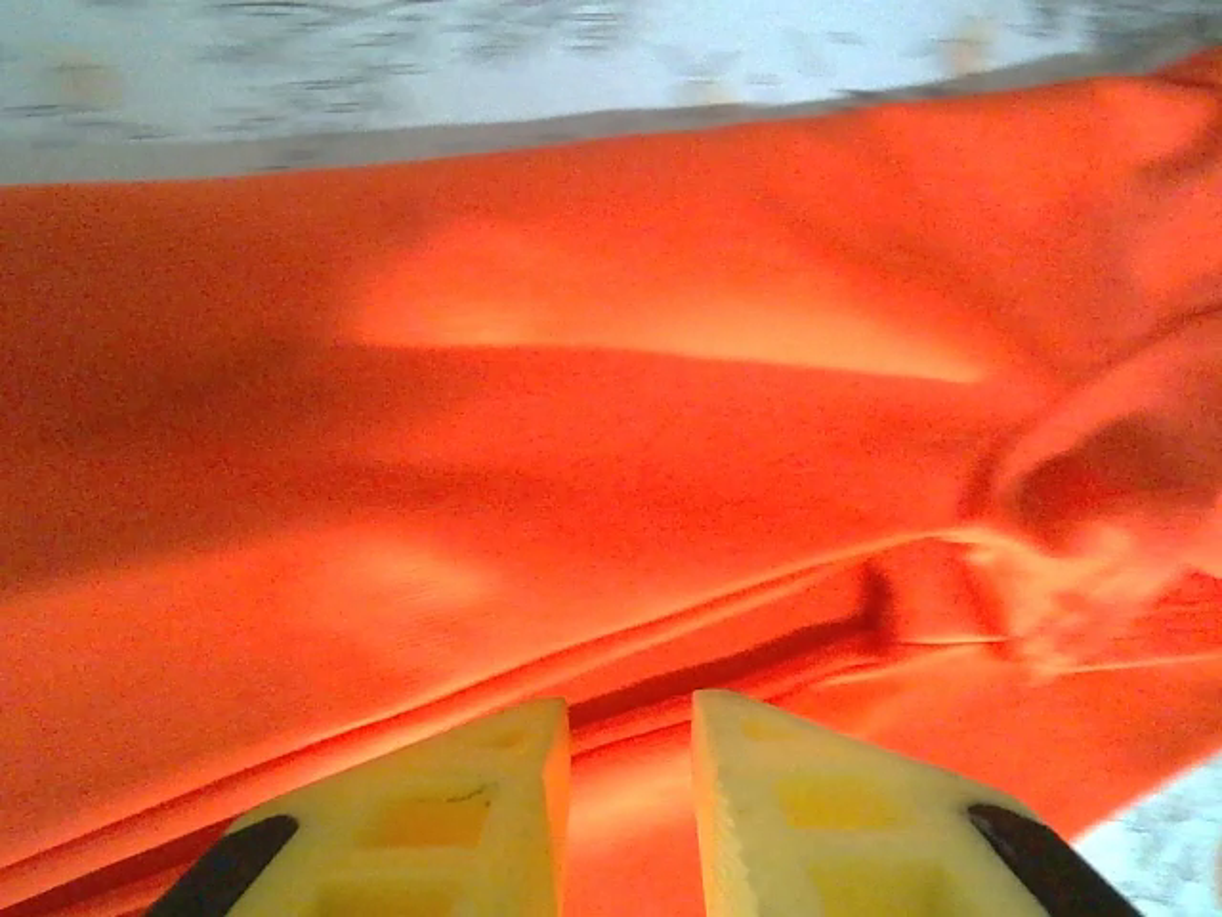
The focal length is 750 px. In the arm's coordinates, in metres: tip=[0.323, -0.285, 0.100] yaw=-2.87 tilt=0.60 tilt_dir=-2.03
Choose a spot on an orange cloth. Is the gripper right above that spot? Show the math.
Orange cloth: at (388, 453)
Where the gripper would land: (495, 622)
Offset right in the picture ≈ -0.020 m
Offset up in the picture ≈ 0.036 m
Picture right, in the arm's axes = (cos(yaw), sin(yaw)) = (cos(-2.87), sin(-2.87)) = (-0.963, -0.268)
Picture up, in the arm's axes = (-sin(yaw), cos(yaw)) = (0.268, -0.963)
Move = offset right * picture right + offset up * picture up = -0.020 * (-0.963, -0.268) + 0.036 * (0.268, -0.963) = (0.029, -0.029) m
New position = tip + move = (0.323, -0.285) + (0.029, -0.029) = (0.352, -0.314) m
Length of the move = sqrt(0.029^2 + (-0.029)^2) = 0.041 m
Lined up (within 0.02 m)? 0.041 >= 0.02, so no
